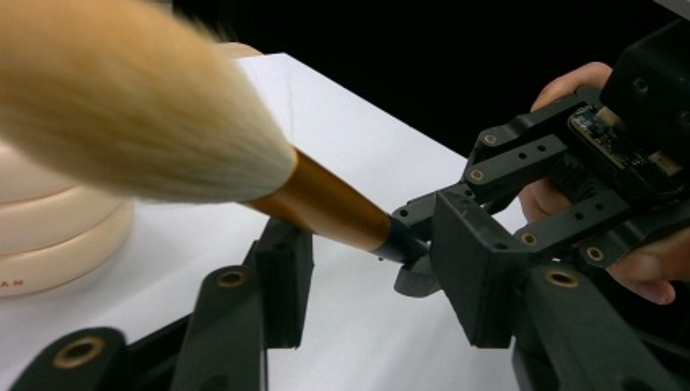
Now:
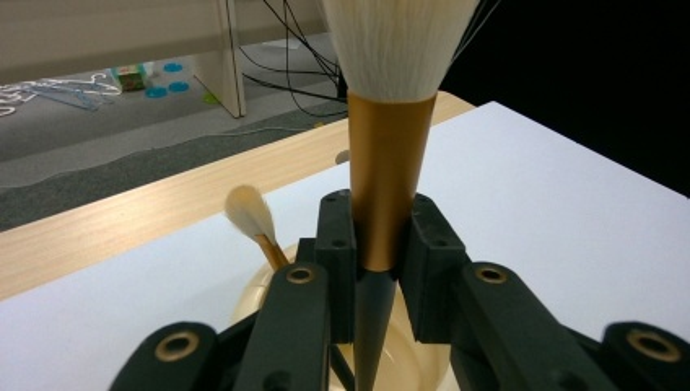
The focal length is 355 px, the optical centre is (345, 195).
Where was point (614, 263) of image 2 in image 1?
[342, 157]
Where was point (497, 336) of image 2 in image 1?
on the gripper
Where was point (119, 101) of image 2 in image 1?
out of view
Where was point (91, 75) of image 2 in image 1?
out of view
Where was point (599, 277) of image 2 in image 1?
[327, 164]
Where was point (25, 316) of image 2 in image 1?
out of view
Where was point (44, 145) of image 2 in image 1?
out of view
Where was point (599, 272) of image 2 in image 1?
[328, 162]
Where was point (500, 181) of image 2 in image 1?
[268, 103]
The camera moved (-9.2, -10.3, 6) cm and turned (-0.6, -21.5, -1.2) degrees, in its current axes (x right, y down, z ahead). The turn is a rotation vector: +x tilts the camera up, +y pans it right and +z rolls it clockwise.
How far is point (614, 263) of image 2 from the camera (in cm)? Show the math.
Match in image 1: (342, 157)
Lens distortion: small
Without the rotation = (342, 157) rotated by (0.6, 21.5, 1.2) degrees = (482, 152)
Disparity in x = 482 - 614 = -132 px
Pixels from centre = 482 - 345 = 137 px
Depth = (focal length · move right - pixels from centre · move ahead) / disparity = (355 · (-9.2) - 137 · 6) / (-132) = (-3266 - 822) / (-132) = -4088 / (-132) = 31.0 cm
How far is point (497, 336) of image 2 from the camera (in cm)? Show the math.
Match in image 1: it moves with the camera, so can't triangulate
Estimated depth ≈ 5.5 cm
